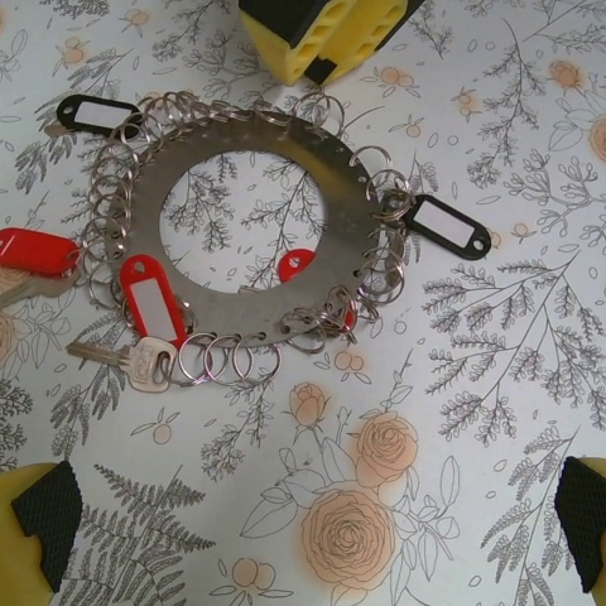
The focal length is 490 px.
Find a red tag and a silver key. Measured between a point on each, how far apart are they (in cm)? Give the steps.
Red tag: pixel (42, 253), depth ≈ 23.9 cm
Silver key: pixel (140, 360), depth ≈ 22.8 cm
Gap across the image ≈ 7.3 cm
Depth gap = 23.9 - 22.8 = 1.1 cm
Total distance = √(gap across the image² + depth gap²) = √(7.3² + 1.1²) = 7.4 cm
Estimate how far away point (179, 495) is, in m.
0.208
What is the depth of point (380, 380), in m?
0.227
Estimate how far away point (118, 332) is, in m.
0.233
